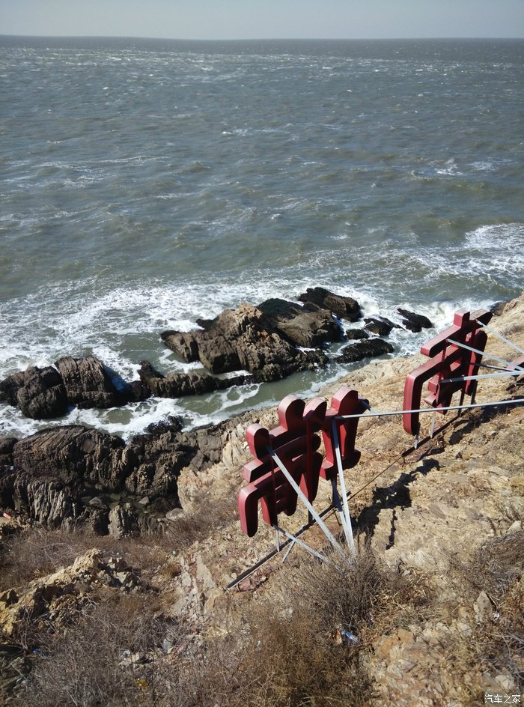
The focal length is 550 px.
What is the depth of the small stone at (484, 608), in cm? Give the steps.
Edge pixels: (481, 591), (485, 621)
True span: about 27.3 cm
Apparent span = sqrt((485 - 481)^2 + (621 - 591)^2) = 30 px
Distance = focal length * true span / apparent span = 550 * 27.3 / 30 = 500.5 cm
